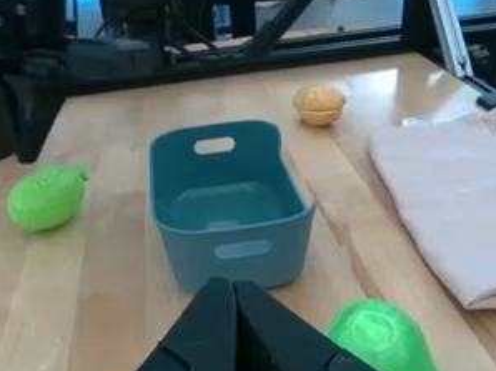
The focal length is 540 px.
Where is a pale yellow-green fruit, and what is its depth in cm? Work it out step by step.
Position in the image: (47, 198)
Endpoints: (7, 197), (84, 197)
Apparent span = 84 - 7 = 77 px
Physical span ~ 6.1 cm
Depth = focal length * physical span / apparent span = 540 * 6.1 / 77 = 42.8 cm
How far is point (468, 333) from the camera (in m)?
0.30
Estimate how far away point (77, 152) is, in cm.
58.1
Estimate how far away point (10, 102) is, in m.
0.38
